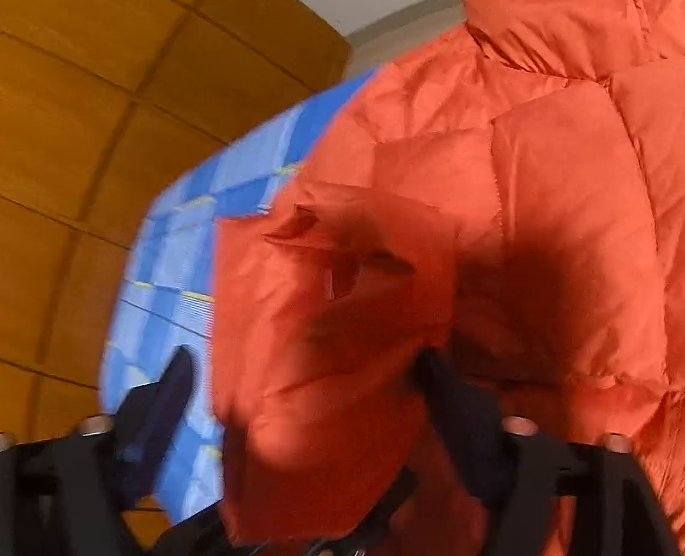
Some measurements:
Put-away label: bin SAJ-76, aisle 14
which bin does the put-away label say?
Bin SAJ-76

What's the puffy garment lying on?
It's lying on a blue and white checkered surface with yellow accents.

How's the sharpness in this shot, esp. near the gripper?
The gripper fingers are blurry, while the stitching at the right is fairly sharp.

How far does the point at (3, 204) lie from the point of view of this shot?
23.6 inches

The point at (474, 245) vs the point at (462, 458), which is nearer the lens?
the point at (462, 458)

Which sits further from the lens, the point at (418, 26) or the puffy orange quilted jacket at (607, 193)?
the point at (418, 26)

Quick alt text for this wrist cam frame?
A gripper at a red-orange quilted puffer garment lying on a blue checkered surface above a brown tiled floor.

